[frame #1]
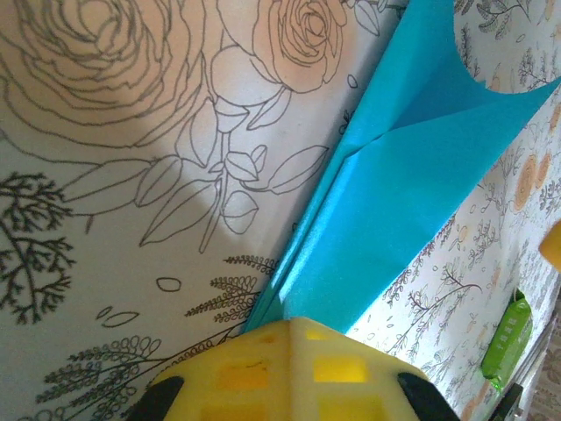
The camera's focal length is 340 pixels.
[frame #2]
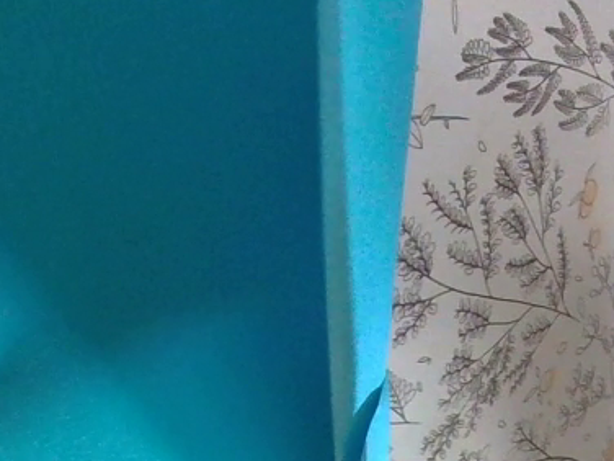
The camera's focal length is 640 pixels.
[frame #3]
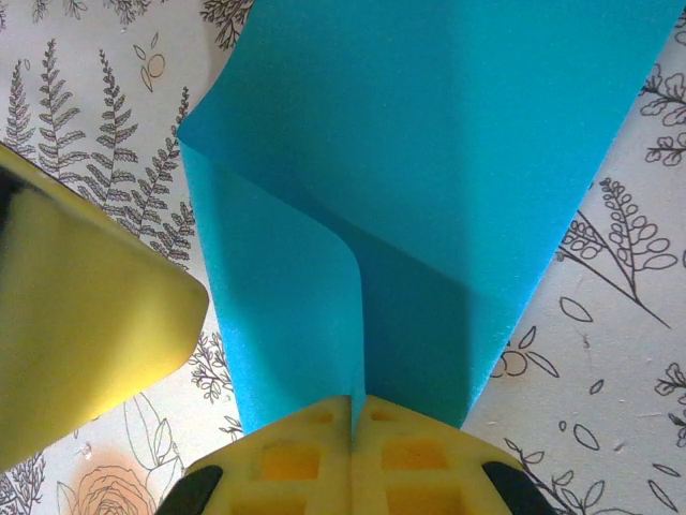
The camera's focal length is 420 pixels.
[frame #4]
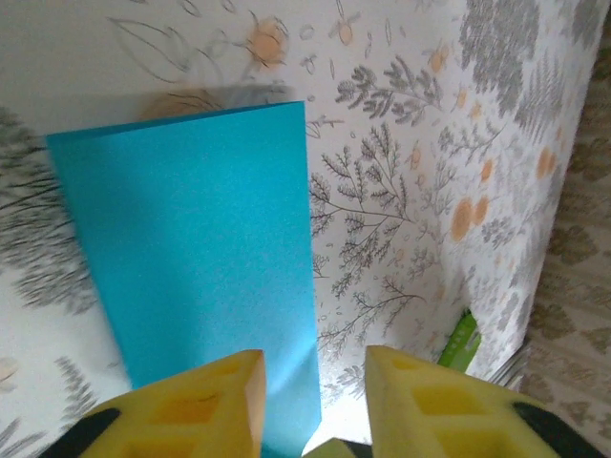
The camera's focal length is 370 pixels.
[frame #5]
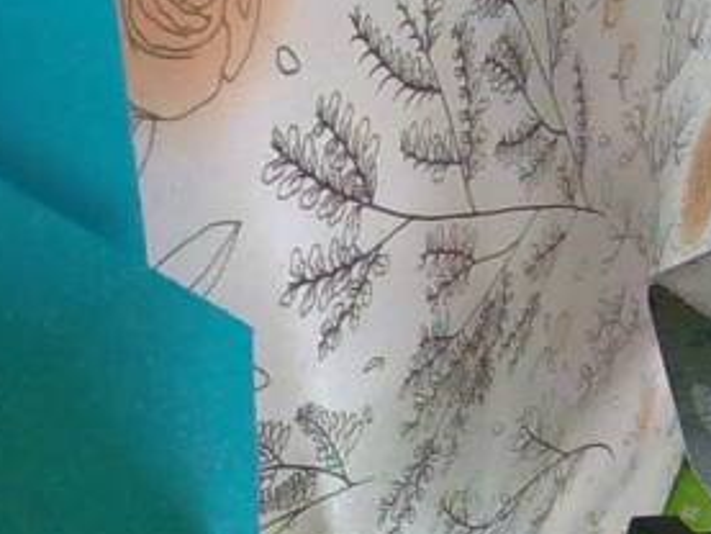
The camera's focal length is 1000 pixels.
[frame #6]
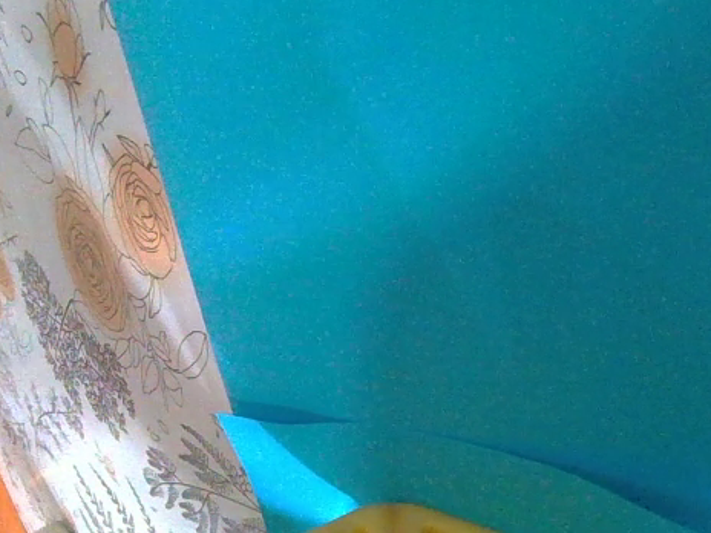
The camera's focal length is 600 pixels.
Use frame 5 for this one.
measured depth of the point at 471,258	0.164 m.
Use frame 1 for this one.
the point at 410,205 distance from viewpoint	0.107 m.
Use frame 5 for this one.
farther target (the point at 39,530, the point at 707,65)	The point at 707,65.
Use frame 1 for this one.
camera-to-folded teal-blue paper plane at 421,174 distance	0.105 m.
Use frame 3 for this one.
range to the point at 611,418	0.076 m.
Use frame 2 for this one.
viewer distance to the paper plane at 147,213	0.107 m.
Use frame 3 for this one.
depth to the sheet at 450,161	0.089 m.
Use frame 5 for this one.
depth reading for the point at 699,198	0.286 m.
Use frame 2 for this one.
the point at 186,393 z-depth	0.118 m.
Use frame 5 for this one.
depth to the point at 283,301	0.120 m.
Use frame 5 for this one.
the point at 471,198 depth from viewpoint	0.159 m.
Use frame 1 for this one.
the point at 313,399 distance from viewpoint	0.057 m.
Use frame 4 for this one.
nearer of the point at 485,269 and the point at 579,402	The point at 485,269.
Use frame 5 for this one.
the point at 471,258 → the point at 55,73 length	0.100 m.
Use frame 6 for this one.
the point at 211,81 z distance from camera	0.094 m.
